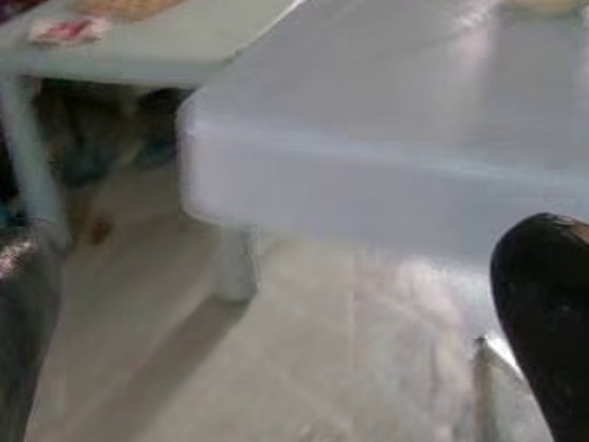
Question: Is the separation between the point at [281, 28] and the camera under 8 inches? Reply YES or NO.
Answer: NO.

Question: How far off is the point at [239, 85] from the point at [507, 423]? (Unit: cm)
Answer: Just about 84.1 centimeters.

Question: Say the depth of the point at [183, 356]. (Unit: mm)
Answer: About 1115 millimeters.

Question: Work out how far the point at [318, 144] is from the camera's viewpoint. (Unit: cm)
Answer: 23.4 centimeters.

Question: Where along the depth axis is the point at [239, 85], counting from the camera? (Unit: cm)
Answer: The depth is 26.9 centimeters.

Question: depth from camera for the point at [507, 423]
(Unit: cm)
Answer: About 98.0 centimeters from the camera.

